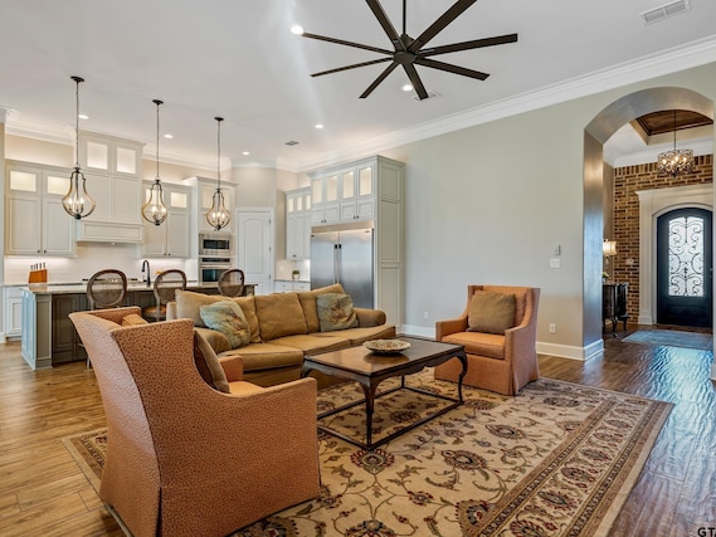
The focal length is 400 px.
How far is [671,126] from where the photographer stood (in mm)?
6633

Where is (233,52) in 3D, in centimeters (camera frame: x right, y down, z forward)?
(-124, -215, 398)

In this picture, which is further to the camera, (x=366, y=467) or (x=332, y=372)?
(x=332, y=372)

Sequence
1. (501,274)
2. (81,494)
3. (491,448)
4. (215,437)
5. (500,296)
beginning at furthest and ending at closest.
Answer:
1. (501,274)
2. (500,296)
3. (491,448)
4. (81,494)
5. (215,437)

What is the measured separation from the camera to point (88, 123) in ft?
19.7

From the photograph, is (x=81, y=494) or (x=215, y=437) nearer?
(x=215, y=437)

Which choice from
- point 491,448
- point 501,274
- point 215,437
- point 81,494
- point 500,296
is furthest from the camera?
point 501,274

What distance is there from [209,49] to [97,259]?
180 inches

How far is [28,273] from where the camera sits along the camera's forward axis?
6181 mm

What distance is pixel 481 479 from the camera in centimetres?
214

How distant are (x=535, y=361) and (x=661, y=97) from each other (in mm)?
3224

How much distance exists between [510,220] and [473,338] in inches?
88.0

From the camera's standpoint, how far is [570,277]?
486cm

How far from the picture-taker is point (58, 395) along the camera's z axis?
3.42m

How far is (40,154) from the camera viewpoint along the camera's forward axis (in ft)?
20.5

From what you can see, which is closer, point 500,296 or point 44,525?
point 44,525

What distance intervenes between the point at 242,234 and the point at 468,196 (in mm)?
4540

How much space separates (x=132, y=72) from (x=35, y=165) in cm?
291

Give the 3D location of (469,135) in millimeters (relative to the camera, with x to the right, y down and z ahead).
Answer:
(1578, -1885, 5762)

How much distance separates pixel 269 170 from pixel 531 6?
5793 mm

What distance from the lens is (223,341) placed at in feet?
9.87

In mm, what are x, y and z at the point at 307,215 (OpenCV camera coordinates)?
(-981, -1021, 7790)

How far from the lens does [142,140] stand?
6.79 metres
